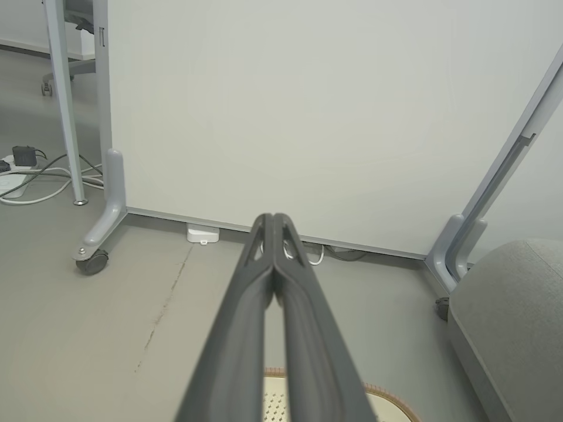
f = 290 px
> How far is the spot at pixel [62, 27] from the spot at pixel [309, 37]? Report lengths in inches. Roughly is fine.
approx. 24 inches
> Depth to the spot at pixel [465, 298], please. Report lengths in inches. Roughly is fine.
approx. 25 inches
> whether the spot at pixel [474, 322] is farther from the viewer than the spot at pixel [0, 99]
no
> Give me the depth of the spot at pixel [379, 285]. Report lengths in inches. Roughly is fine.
approx. 34 inches
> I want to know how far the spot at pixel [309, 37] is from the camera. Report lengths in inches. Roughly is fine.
approx. 23 inches
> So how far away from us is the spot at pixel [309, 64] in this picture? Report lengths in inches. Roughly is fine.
approx. 24 inches
